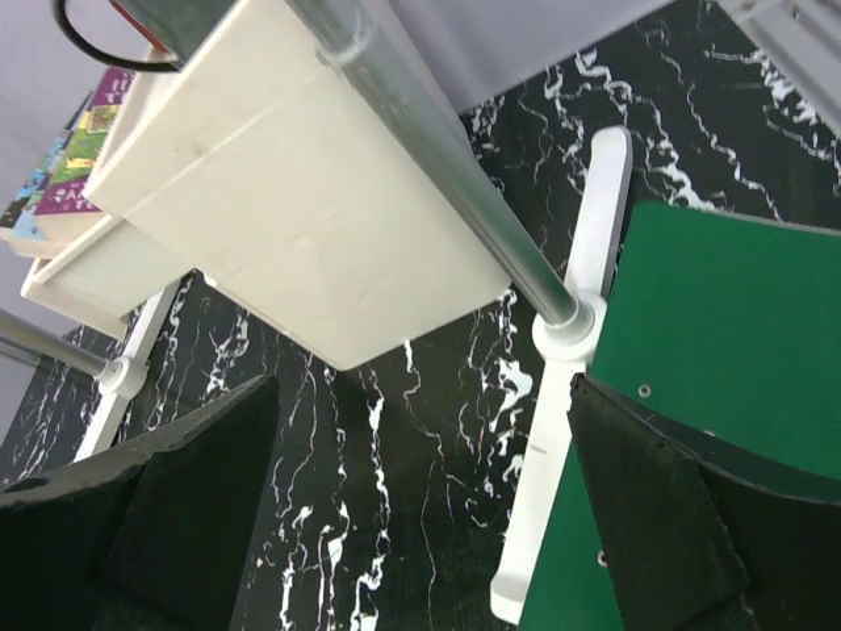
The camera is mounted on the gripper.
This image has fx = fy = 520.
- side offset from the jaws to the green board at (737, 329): 0.16 m to the right
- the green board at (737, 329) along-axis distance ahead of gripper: 0.08 m
